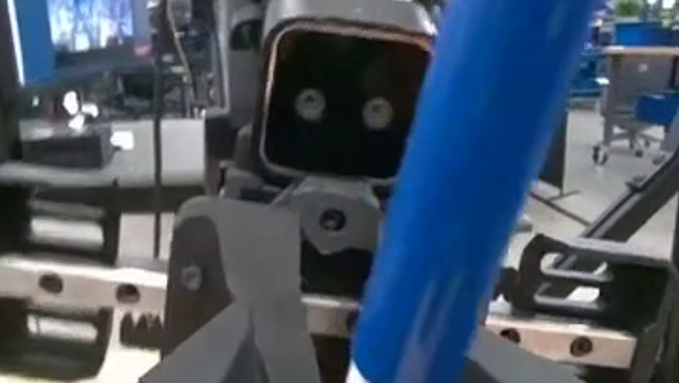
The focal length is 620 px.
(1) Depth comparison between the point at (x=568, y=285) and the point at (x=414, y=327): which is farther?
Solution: the point at (x=568, y=285)
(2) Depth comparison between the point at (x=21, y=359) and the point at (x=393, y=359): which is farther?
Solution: the point at (x=21, y=359)
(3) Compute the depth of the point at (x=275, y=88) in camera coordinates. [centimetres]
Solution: 17.4cm
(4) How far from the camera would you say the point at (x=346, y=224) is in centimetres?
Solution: 16.9cm
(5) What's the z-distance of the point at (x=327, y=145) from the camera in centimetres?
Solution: 18.3cm
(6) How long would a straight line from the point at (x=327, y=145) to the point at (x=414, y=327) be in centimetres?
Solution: 12.7cm
